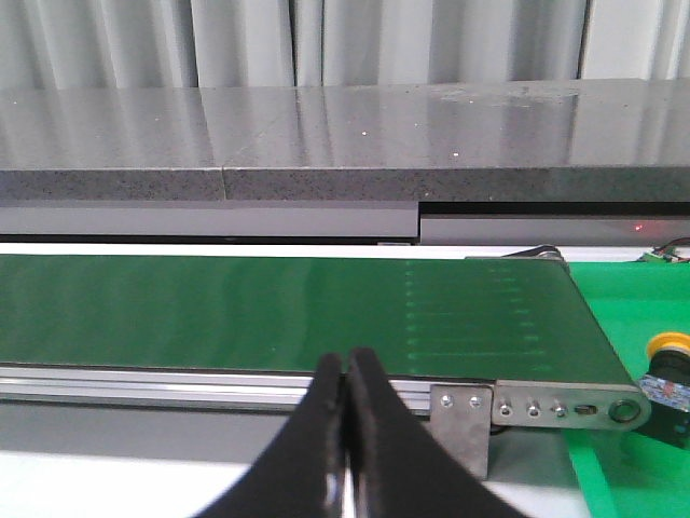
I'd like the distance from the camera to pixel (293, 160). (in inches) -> 23.7 inches
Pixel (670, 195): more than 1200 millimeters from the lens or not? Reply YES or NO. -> NO
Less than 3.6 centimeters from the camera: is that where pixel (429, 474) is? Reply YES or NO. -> NO
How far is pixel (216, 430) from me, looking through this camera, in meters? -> 0.360 meters
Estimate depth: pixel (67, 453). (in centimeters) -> 34.5 centimeters
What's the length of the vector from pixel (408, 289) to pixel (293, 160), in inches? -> 10.8 inches
